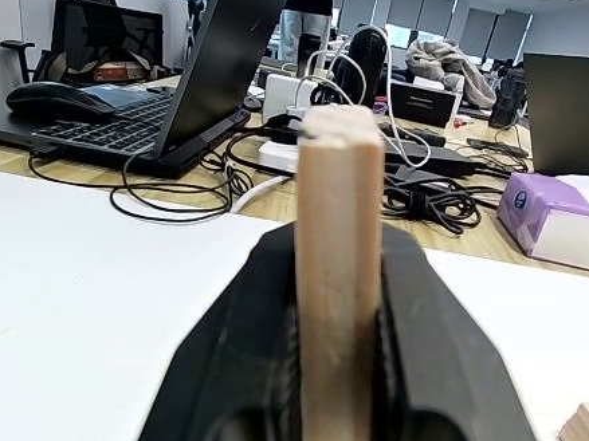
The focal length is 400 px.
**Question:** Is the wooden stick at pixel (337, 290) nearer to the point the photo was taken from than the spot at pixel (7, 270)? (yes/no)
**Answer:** Yes

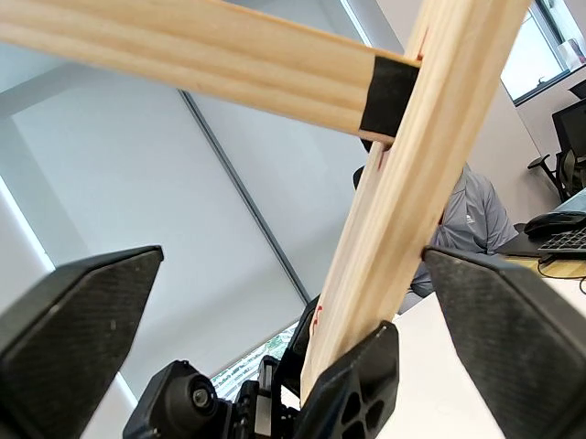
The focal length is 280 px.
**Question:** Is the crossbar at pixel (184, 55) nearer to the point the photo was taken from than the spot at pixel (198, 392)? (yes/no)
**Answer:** Yes

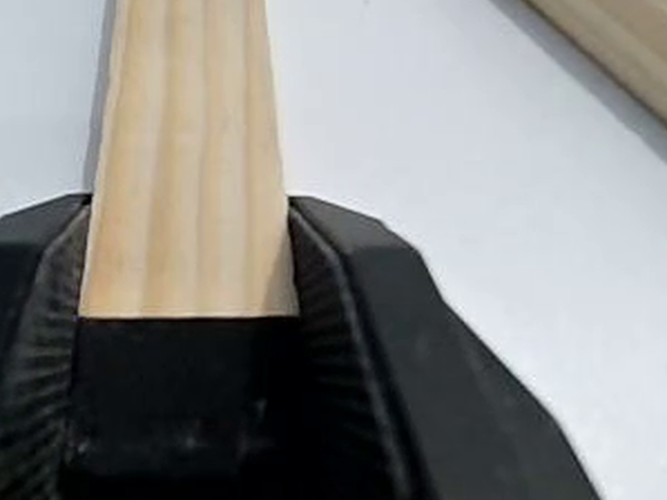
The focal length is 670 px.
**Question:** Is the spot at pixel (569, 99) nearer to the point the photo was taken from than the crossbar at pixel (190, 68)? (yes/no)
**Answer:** No

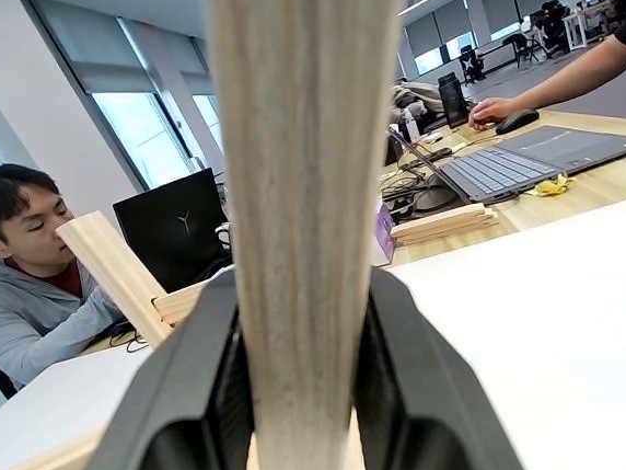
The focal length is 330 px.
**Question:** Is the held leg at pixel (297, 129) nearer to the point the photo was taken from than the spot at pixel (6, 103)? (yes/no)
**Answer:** Yes

